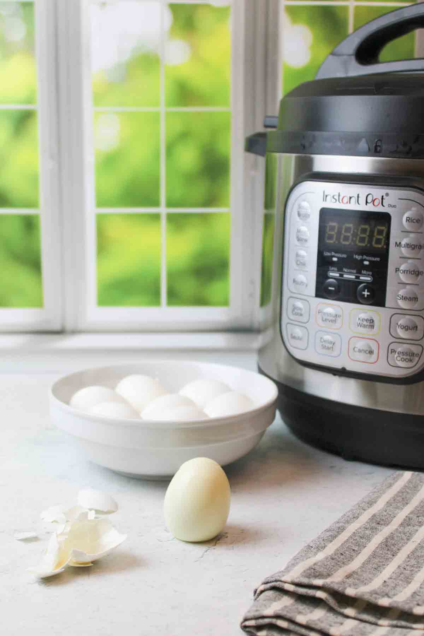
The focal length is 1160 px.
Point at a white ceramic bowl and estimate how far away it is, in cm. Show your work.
Location: (164, 437)
Edge pixels: (55, 423), (275, 416)
Size in the image = √((275 - 55)² + (423 - 416)²) = 220 px
Real size ≈ 17.2 cm
Depth = focal length · real size / size in the image = 1160 · 17.2 / 220 = 90.7 cm
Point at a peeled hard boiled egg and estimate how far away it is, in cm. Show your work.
Location: (197, 500)
Edge pixels: (189, 540), (206, 457)
Size in the image = √((206 - 189)² + (540 - 457)²) = 85 px
Real size ≈ 6.1 cm
Depth = focal length · real size / size in the image = 1160 · 6.1 / 85 = 83.2 cm
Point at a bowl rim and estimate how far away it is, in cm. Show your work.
Location: (161, 422)
Edge pixels: (51, 399), (276, 399)
Size in the image = 276 - 51 = 225 px
Real size ≈ 17.4 cm
Depth = focal length · real size / size in the image = 1160 · 17.4 / 225 = 89.7 cm
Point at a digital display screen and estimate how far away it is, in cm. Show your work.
Location: (354, 231)
Edge pixels: (319, 228), (389, 234)
Size in the image = √((389 - 319)² + (234 - 228)²) = 70 px
Real size ≈ 5.6 cm
Depth = focal length · real size / size in the image = 1160 · 5.6 / 70 = 92.8 cm
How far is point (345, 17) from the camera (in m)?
1.287
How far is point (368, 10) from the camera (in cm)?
129.0
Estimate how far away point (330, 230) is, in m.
0.937
